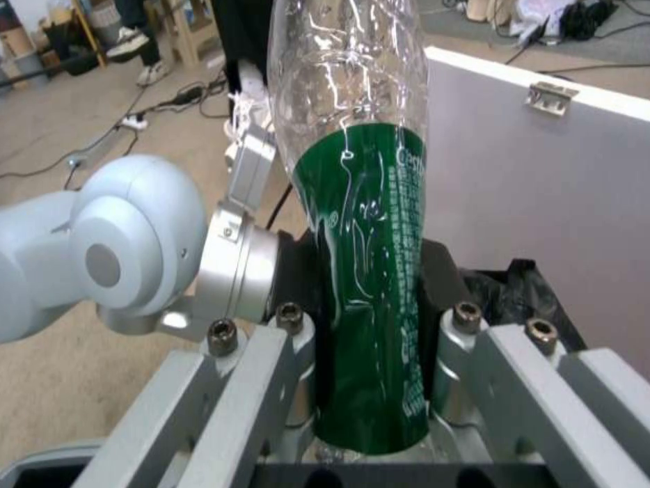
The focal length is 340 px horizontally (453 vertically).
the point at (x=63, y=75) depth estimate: 105.0 inches
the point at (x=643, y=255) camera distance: 12.3 inches
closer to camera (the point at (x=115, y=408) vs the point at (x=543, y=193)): The point at (x=543, y=193)
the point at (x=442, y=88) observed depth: 18.3 inches
